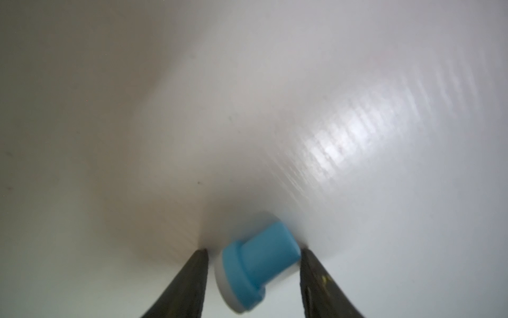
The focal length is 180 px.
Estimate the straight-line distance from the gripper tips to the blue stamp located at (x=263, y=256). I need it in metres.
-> 0.021 m
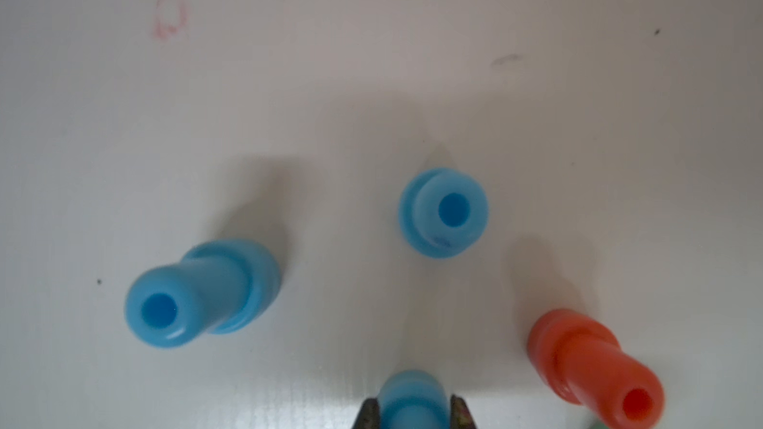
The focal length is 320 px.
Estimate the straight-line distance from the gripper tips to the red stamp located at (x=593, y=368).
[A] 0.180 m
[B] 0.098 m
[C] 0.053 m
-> [C]
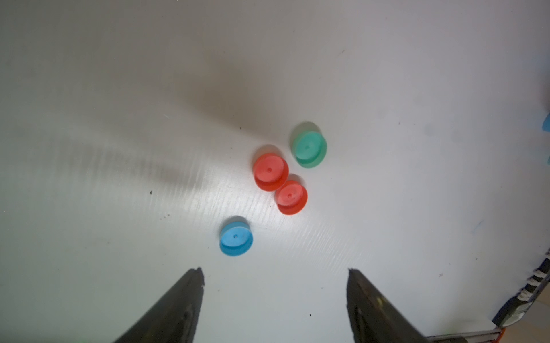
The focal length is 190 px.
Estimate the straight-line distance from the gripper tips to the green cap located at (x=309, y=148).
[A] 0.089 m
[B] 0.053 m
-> [A]
